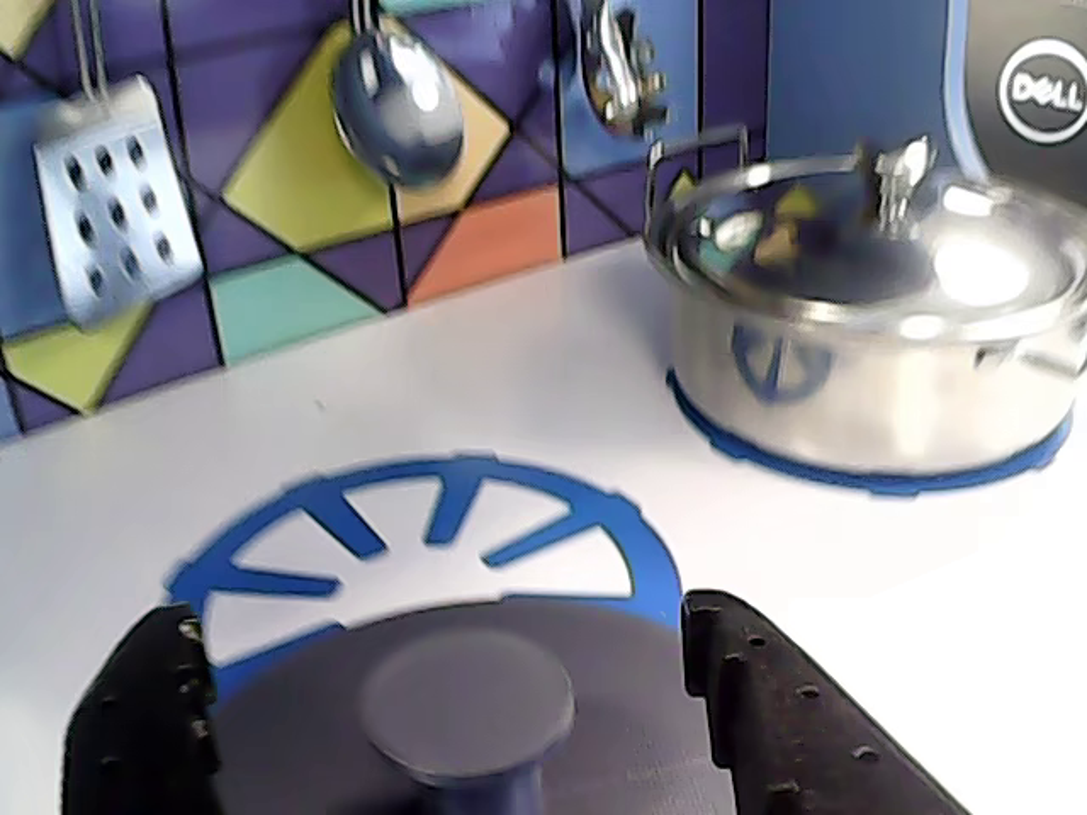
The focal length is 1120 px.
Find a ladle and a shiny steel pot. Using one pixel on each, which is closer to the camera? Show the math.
Ladle: pixel (399, 111), depth ≈ 27.1 cm
Shiny steel pot: pixel (875, 325), depth ≈ 21.8 cm
Compare the depths: 21.8 < 27.1
Closer: shiny steel pot
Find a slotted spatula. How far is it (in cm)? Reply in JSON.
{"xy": [102, 194], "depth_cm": 25.3}
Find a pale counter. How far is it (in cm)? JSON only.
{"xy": [510, 372], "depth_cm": 29.1}
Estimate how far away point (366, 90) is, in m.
0.27
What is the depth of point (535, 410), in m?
0.27
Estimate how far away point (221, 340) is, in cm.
29.9
